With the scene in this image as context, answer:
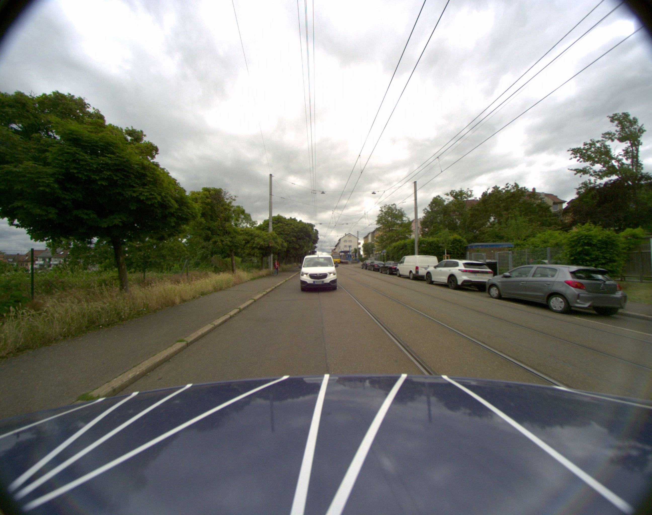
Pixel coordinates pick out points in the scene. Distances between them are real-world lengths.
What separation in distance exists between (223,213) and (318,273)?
8.15 m

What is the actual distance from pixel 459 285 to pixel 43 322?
47.0 ft

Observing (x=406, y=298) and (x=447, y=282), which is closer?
(x=406, y=298)

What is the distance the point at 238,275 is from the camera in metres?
14.6

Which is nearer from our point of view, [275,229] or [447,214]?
[275,229]

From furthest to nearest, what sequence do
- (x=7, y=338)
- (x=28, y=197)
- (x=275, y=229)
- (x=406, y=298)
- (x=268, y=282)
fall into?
(x=275, y=229), (x=268, y=282), (x=406, y=298), (x=28, y=197), (x=7, y=338)

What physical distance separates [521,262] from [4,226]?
70.4 feet

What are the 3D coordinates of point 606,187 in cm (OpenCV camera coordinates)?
(4711, -1218, 3863)

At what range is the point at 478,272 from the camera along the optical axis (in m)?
11.4

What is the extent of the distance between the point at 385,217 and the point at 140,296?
41.8 metres

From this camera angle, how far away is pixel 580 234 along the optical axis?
10.4 m

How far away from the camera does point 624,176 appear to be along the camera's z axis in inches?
1549

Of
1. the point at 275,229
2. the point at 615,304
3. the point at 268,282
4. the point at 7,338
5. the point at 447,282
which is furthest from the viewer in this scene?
the point at 275,229

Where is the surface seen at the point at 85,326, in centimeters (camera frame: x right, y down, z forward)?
(-501, 137, 475)

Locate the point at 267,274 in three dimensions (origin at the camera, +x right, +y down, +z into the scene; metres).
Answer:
(-5.60, 1.33, 21.58)

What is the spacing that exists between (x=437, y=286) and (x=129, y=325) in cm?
1548

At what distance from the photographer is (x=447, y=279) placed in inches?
502

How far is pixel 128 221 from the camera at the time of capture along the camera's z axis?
561 cm

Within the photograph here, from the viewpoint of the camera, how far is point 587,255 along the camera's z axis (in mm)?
10160

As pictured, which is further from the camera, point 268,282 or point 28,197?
point 268,282

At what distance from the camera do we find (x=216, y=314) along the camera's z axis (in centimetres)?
695

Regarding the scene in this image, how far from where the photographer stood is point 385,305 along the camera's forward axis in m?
8.31

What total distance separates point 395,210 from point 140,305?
42955 millimetres
